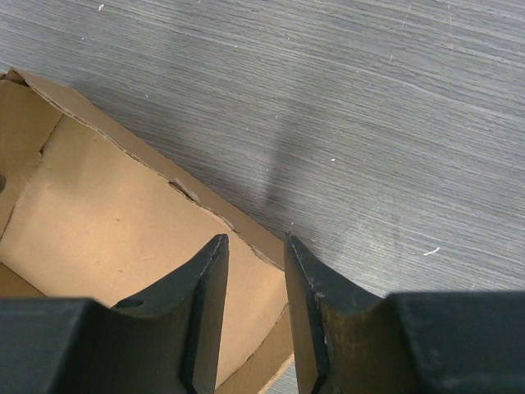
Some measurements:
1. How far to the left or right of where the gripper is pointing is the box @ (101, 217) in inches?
5.2 inches left or so.
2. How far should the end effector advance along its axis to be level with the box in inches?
Around 3.3 inches forward.
